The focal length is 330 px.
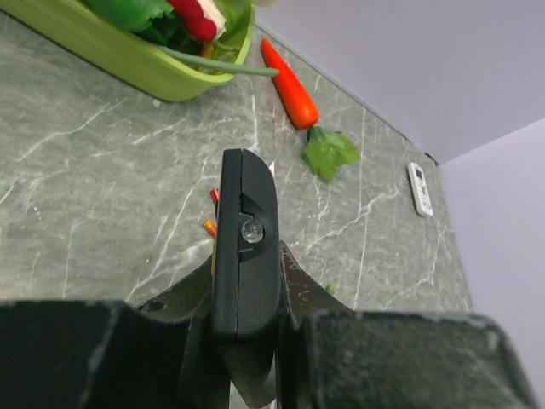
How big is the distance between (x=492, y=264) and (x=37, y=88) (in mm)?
925

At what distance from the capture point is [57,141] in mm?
304

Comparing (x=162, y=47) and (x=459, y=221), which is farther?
(x=459, y=221)

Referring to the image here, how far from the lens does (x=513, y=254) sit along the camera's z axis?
0.77 meters

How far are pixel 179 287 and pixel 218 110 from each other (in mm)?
399

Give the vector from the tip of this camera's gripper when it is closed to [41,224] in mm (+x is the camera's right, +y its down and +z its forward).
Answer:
(-183, -3, 122)

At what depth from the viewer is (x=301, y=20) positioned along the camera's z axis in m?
0.62

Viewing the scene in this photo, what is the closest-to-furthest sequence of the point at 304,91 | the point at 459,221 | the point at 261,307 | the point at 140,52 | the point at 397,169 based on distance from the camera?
the point at 261,307 < the point at 140,52 < the point at 304,91 < the point at 397,169 < the point at 459,221

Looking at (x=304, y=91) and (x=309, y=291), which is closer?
(x=309, y=291)

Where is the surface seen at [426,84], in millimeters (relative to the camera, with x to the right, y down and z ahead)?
(348, -274, 744)

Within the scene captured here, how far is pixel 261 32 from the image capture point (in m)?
0.60

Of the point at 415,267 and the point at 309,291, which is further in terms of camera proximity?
the point at 415,267

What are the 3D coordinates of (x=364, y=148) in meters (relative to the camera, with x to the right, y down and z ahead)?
(0.195, -0.121, 0.696)

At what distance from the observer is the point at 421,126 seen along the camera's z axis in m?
0.86

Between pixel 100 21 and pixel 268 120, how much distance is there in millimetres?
277

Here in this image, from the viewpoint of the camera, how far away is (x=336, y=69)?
2.359 ft

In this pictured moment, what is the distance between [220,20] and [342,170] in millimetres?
333

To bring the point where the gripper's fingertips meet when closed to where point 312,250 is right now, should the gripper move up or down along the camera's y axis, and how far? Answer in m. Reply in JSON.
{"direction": "down", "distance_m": 0.045}

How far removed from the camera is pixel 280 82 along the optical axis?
1.804 ft

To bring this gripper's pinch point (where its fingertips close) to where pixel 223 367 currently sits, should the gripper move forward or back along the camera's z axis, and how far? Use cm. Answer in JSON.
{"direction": "back", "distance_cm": 6.6}

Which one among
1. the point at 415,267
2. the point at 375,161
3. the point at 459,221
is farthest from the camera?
the point at 459,221

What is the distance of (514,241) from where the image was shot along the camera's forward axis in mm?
772

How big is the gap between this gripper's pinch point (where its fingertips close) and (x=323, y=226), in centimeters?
37.2

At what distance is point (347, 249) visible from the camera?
0.53m

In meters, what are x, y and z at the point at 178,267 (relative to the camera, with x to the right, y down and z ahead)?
(-0.093, 0.062, 0.334)

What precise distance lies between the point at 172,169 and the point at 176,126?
0.06 metres

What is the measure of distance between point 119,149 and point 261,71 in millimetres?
183
